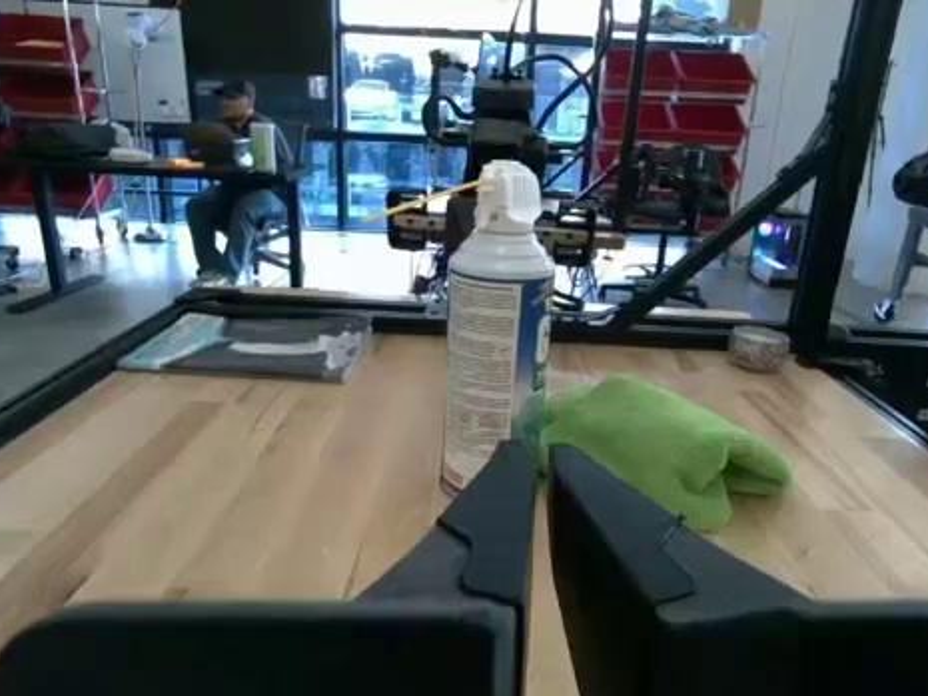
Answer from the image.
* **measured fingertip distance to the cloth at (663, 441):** 32.0cm
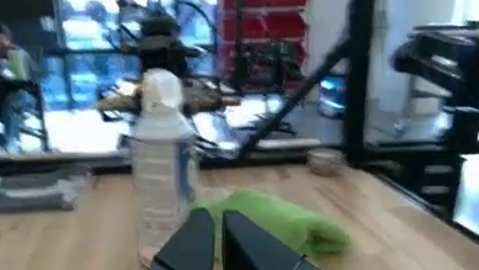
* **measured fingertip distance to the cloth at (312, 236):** 36.7cm
